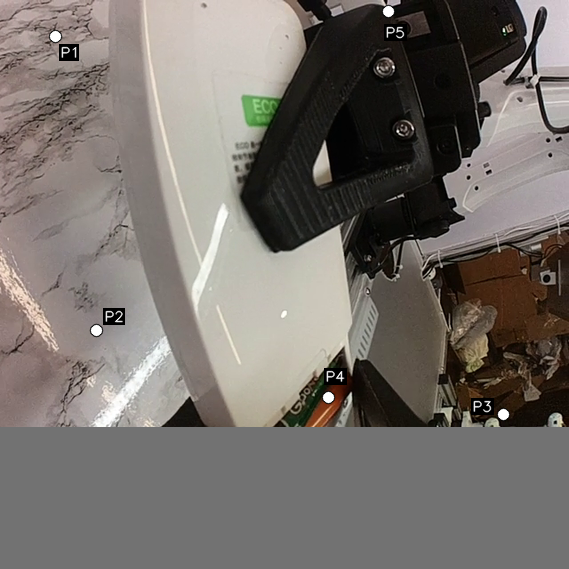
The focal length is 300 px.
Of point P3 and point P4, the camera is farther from point P3.
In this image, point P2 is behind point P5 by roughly 6 centimetres.
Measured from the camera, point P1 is 15 centimetres away.
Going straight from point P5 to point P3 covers 432 centimetres.
